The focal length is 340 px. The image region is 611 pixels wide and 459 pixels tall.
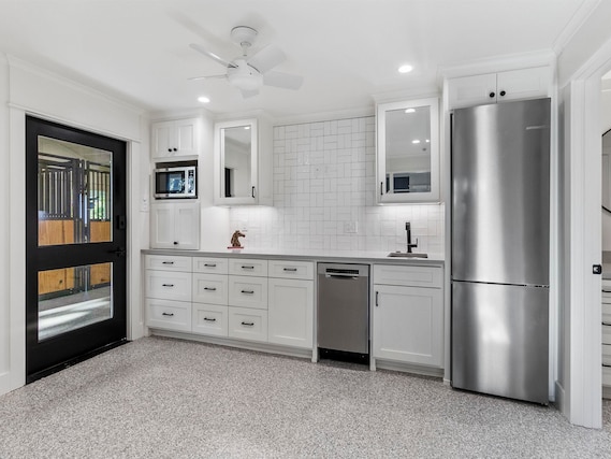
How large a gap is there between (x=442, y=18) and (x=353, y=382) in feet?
8.71

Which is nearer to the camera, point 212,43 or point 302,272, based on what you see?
point 212,43

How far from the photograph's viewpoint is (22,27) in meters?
2.23

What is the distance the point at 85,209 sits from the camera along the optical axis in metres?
3.37

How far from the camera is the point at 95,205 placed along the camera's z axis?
3.46 meters

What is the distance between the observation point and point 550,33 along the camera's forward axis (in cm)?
219

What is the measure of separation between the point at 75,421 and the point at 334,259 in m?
2.16

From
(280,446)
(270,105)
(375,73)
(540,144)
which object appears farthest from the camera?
(270,105)

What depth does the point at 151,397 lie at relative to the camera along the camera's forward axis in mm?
2520

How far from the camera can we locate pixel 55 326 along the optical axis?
311 centimetres

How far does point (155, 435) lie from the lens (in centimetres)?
207

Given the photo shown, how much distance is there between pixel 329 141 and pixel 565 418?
10.3ft

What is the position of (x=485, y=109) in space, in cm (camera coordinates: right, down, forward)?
(132, -88, 246)

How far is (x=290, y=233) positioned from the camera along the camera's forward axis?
159 inches

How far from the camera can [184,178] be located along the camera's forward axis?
3.87 metres

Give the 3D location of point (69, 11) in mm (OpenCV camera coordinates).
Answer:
(-1382, -1279, 2049)

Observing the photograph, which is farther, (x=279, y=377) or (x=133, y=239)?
(x=133, y=239)

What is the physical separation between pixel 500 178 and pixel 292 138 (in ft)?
7.70

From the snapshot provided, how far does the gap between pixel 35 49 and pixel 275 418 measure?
3.08 metres

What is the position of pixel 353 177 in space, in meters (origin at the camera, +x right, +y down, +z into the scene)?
(0.54, -0.57, 3.75)

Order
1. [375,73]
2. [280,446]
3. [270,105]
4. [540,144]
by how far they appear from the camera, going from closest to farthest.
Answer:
[280,446], [540,144], [375,73], [270,105]

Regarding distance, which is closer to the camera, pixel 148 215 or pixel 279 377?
pixel 279 377

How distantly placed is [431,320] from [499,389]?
2.15ft
